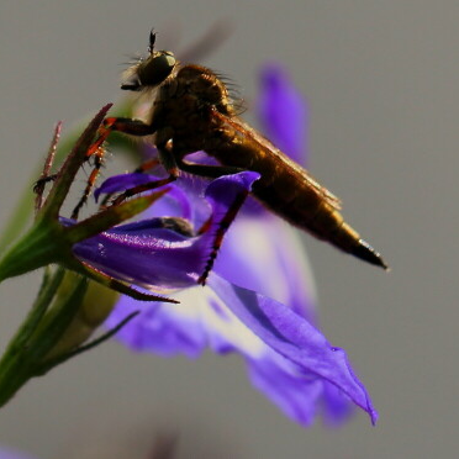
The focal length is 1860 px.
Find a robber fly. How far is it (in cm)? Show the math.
Pixel: (231, 144)
Endpoints: (127, 70), (386, 268)
Apparent size = √((386 − 127)² + (268 − 70)²) = 326 px
True size ≈ 1.7 cm
Distance = focal length × true size / apparent size = 1860 × 1.7 / 326 = 9.7 cm
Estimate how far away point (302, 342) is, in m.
0.08
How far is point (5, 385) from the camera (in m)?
0.09
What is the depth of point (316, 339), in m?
0.08
